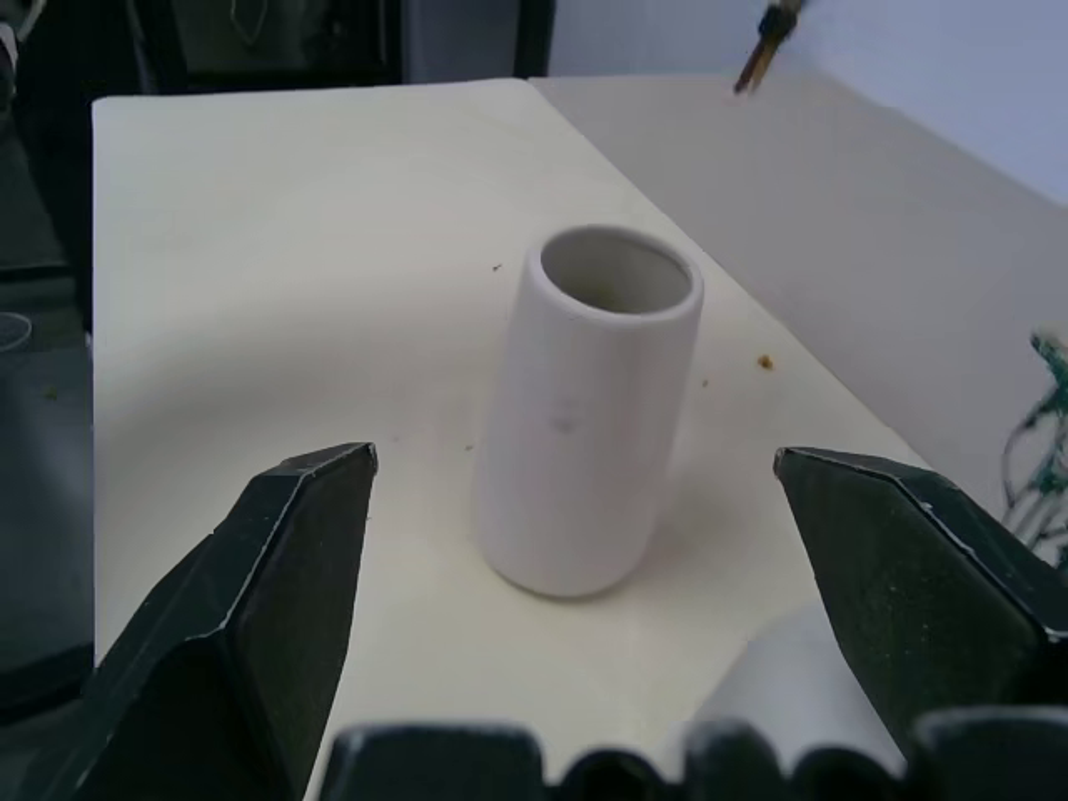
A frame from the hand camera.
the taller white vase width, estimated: 6.9 cm
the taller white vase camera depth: 19.9 cm
